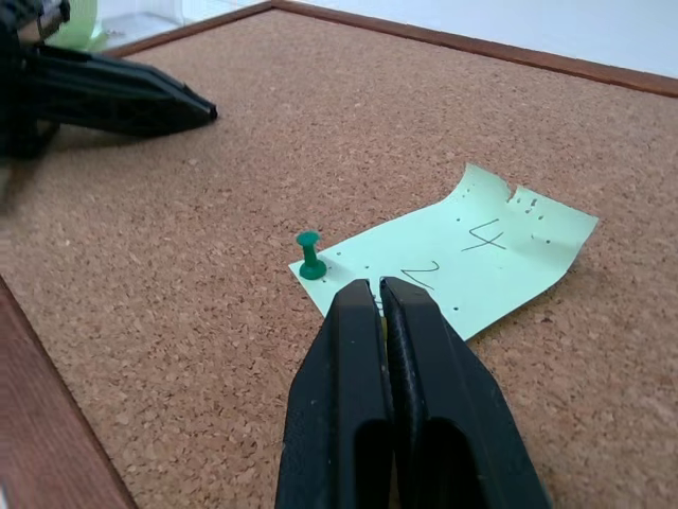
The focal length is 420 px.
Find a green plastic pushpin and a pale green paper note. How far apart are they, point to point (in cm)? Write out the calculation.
Green plastic pushpin: pixel (309, 257), depth ≈ 12.0 cm
Pale green paper note: pixel (466, 261), depth ≈ 12.1 cm
Difference across the image ≈ 4.5 cm
Depth difference = 12.1 - 12.0 = 0.1 cm
Total distance = sqrt(difference across the image^2 + depth difference^2) = sqrt(4.5^2 + 0.1^2) = 4.5 cm
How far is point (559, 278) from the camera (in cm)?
11.4
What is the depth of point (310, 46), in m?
0.273
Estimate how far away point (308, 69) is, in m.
0.243
